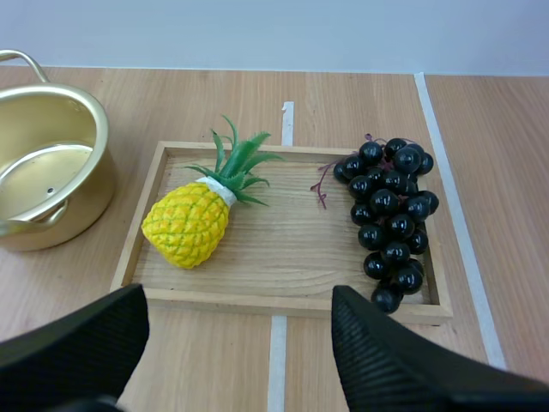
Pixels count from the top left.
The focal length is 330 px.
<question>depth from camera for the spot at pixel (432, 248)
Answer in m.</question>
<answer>0.271</answer>
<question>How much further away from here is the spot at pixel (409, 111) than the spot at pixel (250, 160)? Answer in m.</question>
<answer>0.102</answer>
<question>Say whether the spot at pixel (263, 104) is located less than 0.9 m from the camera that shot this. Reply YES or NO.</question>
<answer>YES</answer>
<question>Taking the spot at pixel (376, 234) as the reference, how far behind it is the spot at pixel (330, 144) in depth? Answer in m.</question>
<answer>0.114</answer>
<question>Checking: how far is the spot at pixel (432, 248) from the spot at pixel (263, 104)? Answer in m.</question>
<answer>0.248</answer>
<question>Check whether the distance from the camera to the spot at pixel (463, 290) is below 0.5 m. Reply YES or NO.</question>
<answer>YES</answer>
